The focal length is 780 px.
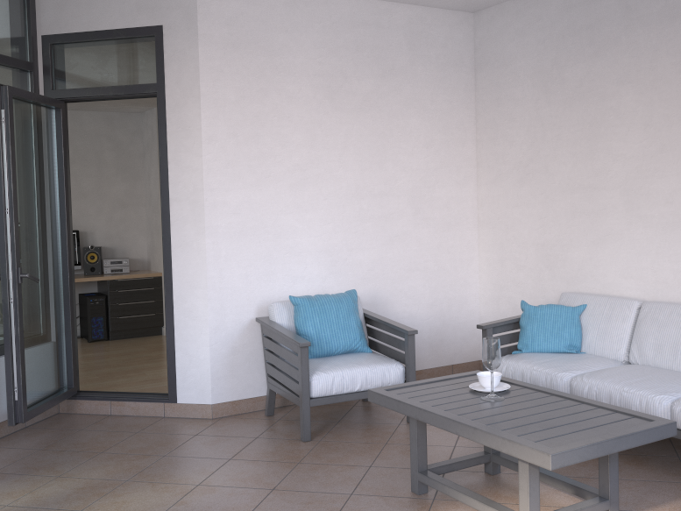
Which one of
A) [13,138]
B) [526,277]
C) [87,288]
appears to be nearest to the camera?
[13,138]

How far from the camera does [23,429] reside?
5.13m

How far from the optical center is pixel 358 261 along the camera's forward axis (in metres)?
5.71

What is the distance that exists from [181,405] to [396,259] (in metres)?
1.87

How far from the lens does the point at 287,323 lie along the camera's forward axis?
515 cm

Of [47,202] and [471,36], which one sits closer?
[47,202]

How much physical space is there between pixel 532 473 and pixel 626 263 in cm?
236

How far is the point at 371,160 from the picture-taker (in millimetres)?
5730

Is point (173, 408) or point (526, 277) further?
point (526, 277)

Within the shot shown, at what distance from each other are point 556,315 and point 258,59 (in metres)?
2.61

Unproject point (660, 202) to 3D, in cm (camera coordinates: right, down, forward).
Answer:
(197, -33, 471)

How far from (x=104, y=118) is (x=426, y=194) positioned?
5.12 metres

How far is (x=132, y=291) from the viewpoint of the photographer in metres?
9.18

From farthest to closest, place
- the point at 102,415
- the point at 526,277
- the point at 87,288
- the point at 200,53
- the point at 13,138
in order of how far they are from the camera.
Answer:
the point at 87,288
the point at 526,277
the point at 102,415
the point at 200,53
the point at 13,138

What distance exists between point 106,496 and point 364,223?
267cm

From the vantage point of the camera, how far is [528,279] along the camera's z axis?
227 inches

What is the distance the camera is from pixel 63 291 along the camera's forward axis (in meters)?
5.37

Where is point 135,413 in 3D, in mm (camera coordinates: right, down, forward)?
(-1388, 1068, 5358)

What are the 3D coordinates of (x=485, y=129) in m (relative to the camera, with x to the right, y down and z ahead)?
(1.15, -1.00, 6.10)

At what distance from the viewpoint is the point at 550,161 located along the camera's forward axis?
550 centimetres

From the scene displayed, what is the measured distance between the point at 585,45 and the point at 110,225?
20.9ft

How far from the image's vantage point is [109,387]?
6.69 m
